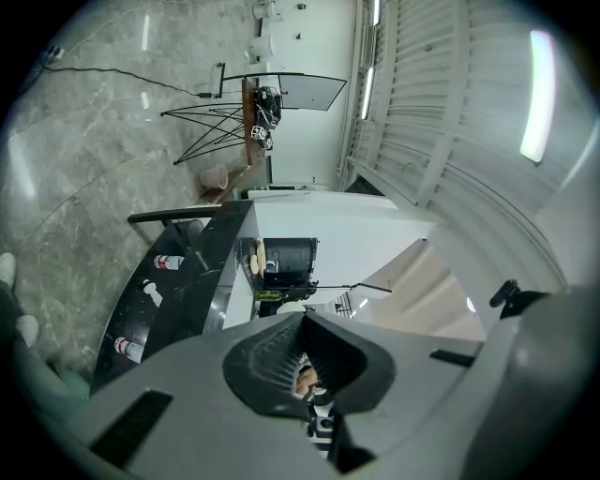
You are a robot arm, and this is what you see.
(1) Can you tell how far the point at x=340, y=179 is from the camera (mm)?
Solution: About 4295 millimeters.
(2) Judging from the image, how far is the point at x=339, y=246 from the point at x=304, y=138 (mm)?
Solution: I'd say 3582 millimeters.
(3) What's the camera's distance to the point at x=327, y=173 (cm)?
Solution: The camera is 451.4 centimeters from the point at x=327, y=173.
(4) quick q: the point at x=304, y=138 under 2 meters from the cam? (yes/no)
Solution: No.
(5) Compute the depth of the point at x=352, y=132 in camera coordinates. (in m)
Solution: Somewhere near 3.458 meters.
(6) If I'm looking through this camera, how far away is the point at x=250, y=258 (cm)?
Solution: 60.9 centimeters, roughly.
